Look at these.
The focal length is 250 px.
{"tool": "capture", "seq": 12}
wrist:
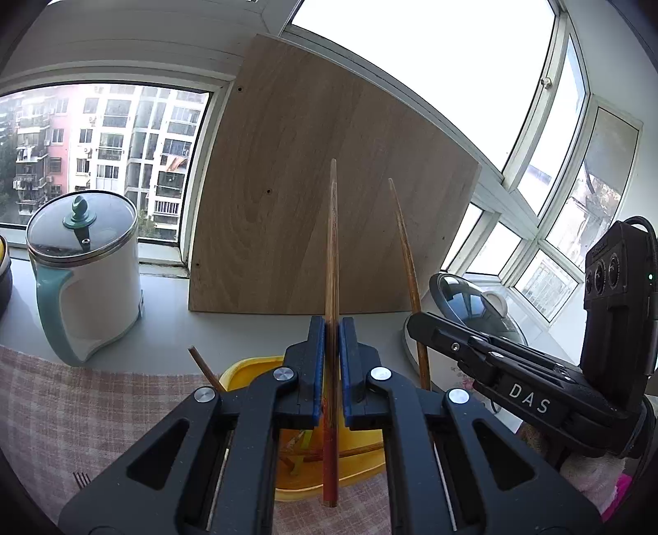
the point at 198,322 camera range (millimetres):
342
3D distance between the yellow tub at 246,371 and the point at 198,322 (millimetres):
213
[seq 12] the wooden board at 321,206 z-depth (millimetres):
371
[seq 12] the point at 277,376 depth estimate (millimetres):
77
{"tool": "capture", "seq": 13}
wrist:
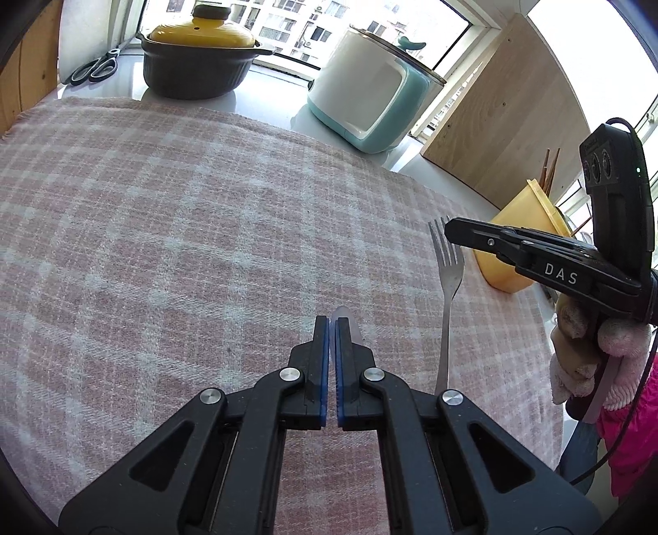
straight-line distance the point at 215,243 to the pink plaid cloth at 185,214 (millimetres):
34
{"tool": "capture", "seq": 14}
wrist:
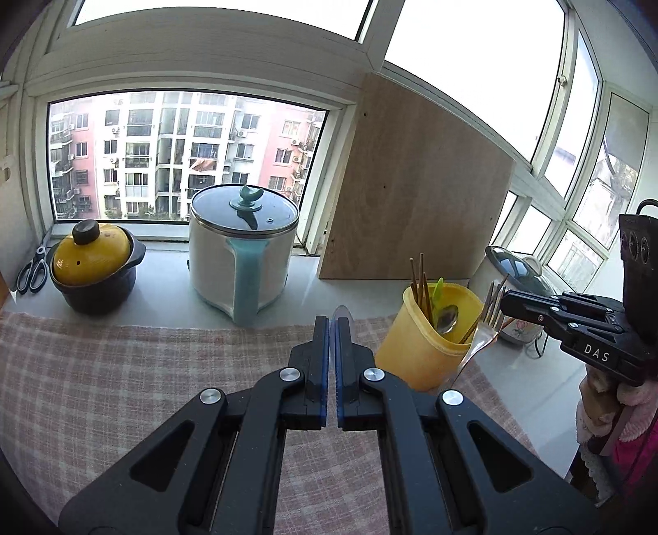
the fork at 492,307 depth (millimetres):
178
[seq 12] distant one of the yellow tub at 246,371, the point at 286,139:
point at 286,139
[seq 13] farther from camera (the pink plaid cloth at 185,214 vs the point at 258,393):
pink plaid cloth at 185,214
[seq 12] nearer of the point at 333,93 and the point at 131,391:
point at 131,391
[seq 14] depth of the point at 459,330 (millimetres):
358
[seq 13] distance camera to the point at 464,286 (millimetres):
275
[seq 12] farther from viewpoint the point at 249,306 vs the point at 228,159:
point at 249,306
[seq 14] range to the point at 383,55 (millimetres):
352
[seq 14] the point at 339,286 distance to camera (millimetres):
511
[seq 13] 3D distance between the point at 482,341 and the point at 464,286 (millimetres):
70
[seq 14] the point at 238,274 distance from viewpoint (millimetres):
279
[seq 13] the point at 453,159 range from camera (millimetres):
451
